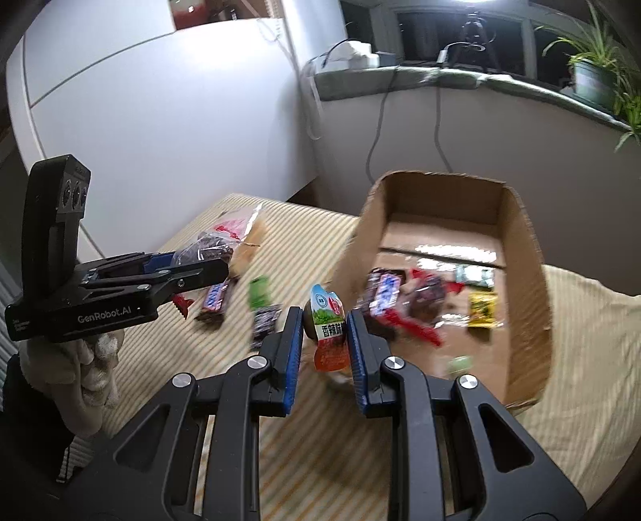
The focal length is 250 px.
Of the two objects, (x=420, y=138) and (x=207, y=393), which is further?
(x=420, y=138)

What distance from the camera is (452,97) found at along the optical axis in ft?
1.242

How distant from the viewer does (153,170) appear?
366 mm

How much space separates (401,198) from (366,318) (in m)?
0.187

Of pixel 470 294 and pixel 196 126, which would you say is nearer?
pixel 470 294

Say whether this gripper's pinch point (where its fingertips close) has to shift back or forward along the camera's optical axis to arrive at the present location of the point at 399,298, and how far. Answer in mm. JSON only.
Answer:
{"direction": "forward", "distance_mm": 75}

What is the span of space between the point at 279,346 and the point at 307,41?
0.770 metres

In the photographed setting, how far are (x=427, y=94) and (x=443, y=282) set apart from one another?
43.3 cm

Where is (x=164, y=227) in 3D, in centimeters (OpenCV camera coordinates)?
(-31.5, -5.1, 41.9)

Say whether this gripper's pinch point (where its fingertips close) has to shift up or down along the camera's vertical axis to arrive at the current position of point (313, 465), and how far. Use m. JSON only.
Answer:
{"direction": "down", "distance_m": 0.122}

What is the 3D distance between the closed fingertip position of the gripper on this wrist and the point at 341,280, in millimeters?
75

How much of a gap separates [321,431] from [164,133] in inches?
20.13

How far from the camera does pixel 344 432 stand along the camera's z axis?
0.152 metres

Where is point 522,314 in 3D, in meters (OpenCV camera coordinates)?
(0.174, 0.053, 0.157)

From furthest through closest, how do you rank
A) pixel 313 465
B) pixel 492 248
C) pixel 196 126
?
1. pixel 196 126
2. pixel 492 248
3. pixel 313 465

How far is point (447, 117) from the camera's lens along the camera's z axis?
41.5cm

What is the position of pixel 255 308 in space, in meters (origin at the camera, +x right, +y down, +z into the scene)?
(-0.073, 0.061, 0.259)

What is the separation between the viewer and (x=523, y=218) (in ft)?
0.634

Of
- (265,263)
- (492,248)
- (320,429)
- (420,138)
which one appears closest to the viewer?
(320,429)

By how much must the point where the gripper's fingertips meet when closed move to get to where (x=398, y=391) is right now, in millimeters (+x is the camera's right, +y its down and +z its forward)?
(22, 6, -65)

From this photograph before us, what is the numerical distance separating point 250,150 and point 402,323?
517 mm

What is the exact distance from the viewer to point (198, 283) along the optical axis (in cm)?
14.7

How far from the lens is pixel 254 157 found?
1.810ft

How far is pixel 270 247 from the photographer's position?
0.334 meters

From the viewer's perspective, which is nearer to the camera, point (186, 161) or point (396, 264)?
point (396, 264)

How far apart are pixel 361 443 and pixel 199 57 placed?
63.8 centimetres

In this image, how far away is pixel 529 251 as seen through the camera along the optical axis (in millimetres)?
172
